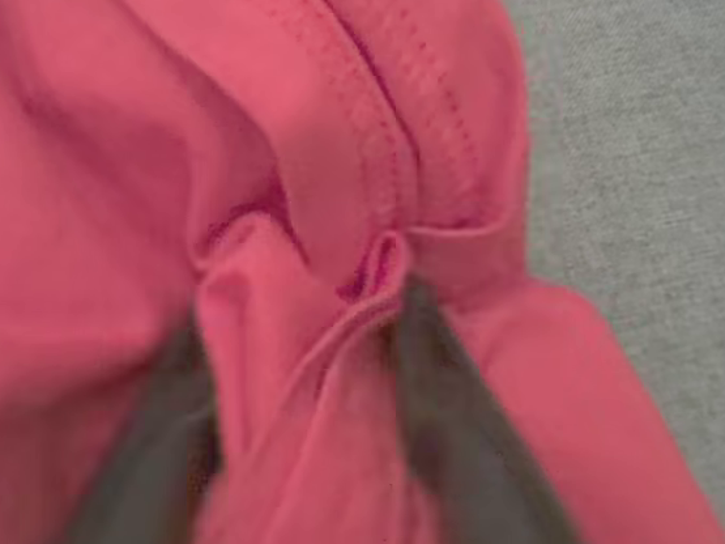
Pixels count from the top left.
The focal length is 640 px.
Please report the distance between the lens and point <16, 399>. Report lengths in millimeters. 82 mm.
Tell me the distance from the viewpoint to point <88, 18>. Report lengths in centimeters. 8.8 cm.
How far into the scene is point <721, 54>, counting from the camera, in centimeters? 14.8 cm.
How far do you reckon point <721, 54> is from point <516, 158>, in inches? 3.2 in.
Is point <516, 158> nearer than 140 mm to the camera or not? Yes.
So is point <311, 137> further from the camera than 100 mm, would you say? No.
